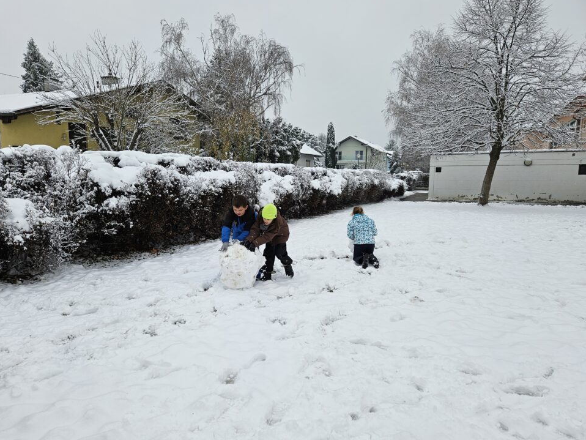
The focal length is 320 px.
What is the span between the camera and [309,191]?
11.2m

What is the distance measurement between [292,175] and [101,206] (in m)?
6.37

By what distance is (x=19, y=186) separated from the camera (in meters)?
4.36

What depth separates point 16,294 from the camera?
388 cm

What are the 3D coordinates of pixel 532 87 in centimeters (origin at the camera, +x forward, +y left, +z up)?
(1290, -967, 536)

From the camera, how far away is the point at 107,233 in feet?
17.4

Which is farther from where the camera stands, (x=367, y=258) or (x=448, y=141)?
(x=448, y=141)

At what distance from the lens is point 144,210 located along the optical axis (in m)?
5.66

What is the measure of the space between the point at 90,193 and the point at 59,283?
56.5 inches

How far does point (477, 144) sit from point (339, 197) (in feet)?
24.9

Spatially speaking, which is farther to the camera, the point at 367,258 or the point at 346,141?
the point at 346,141

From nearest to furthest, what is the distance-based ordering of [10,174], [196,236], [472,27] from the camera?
[10,174]
[196,236]
[472,27]

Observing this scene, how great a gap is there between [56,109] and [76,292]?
9.54 metres

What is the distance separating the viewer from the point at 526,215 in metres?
11.6

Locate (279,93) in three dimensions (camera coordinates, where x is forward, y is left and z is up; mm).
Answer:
(21867, 955, 8752)

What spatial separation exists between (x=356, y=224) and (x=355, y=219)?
110 millimetres

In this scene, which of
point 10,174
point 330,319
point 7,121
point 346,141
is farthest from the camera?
point 346,141

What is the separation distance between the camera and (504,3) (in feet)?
43.4

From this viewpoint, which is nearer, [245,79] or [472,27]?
[472,27]

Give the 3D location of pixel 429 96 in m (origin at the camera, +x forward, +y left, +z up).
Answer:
(15.32, -6.57, 5.96)

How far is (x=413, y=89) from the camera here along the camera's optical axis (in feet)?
78.2

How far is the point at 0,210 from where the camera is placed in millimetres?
3855

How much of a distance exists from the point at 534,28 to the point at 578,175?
7.58 metres
